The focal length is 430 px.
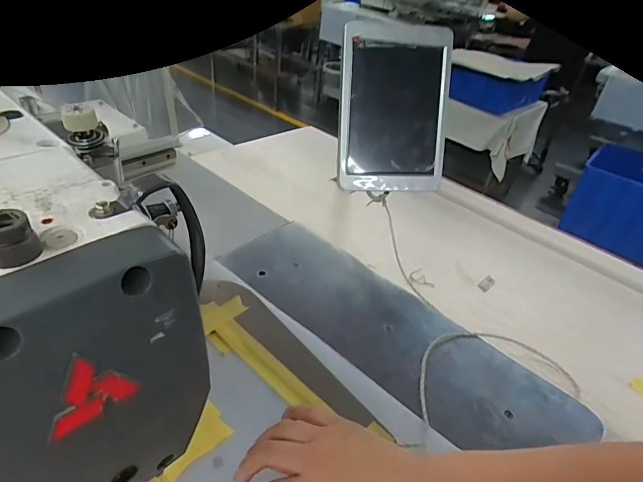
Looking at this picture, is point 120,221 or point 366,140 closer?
point 120,221

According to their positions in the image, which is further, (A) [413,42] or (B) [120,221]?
(A) [413,42]

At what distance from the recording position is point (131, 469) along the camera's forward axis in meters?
0.22

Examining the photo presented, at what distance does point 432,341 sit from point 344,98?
0.32m

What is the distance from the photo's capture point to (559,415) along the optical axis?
423mm

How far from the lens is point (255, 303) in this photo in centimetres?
50.5

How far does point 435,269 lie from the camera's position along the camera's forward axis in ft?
1.98

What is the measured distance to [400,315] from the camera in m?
0.51

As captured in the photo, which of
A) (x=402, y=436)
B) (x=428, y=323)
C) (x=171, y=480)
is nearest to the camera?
(x=171, y=480)

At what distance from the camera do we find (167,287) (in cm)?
18.7

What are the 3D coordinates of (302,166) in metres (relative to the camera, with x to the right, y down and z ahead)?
(-0.034, -0.136, 0.784)

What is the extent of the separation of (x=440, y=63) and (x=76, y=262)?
51.1 centimetres

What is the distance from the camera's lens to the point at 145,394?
0.20 metres

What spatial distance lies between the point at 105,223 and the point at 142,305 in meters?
0.04

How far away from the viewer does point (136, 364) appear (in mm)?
188

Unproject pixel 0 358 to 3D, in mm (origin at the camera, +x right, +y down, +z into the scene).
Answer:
(-109, 40, 146)

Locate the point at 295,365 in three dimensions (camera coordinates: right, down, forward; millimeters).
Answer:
(-27, 129, 446)

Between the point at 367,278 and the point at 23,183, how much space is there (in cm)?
41.8

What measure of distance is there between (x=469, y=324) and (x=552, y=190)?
7.314 feet

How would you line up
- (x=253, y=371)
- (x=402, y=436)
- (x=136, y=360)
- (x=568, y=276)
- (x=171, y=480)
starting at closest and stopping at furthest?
(x=136, y=360) < (x=171, y=480) < (x=402, y=436) < (x=253, y=371) < (x=568, y=276)

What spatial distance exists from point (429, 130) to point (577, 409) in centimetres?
36.3

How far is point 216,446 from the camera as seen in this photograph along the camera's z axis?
14.66 inches

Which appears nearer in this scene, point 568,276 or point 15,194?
point 15,194
